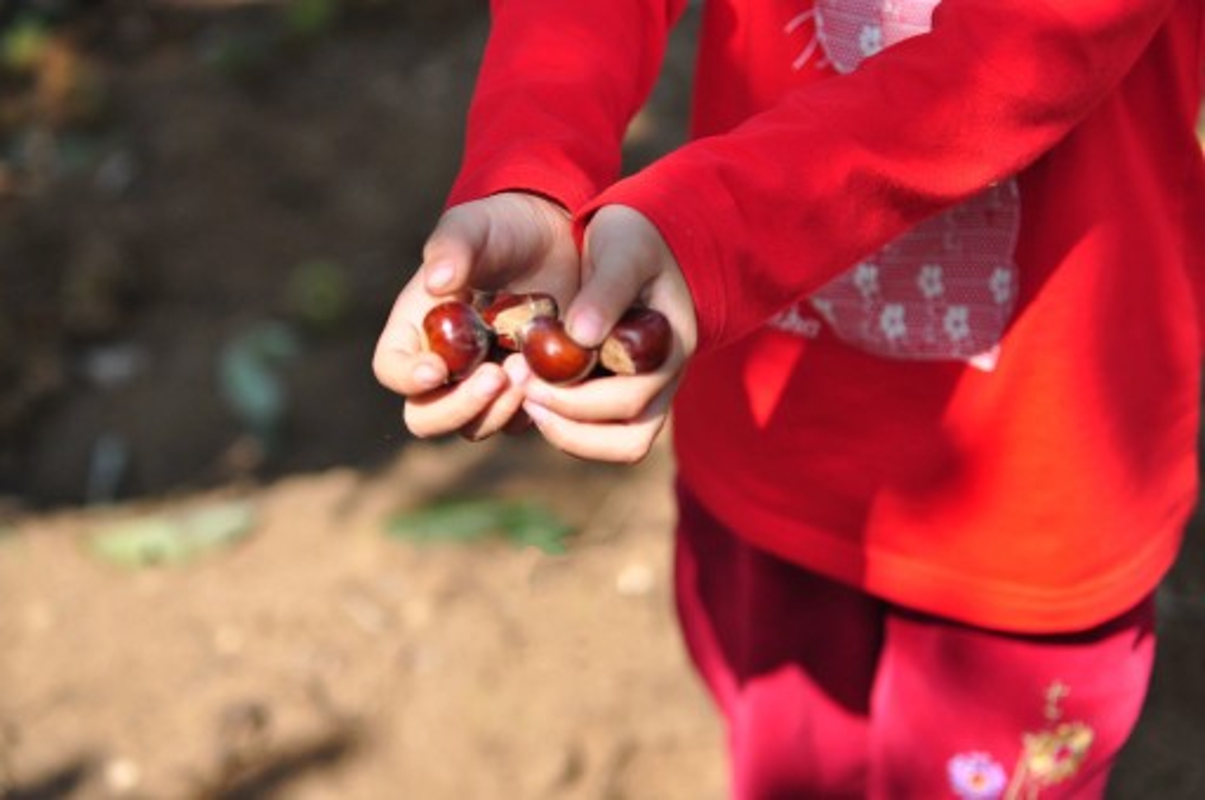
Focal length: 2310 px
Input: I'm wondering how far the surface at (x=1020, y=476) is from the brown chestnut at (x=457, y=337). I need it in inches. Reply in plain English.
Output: Around 11.7 inches.
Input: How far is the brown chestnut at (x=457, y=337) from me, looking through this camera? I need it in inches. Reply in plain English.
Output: Approximately 34.4 inches.
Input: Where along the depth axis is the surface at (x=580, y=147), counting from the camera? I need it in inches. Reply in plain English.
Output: Depth: 37.4 inches.
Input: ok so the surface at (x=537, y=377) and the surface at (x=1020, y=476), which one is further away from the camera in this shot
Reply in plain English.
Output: The surface at (x=1020, y=476) is further away.
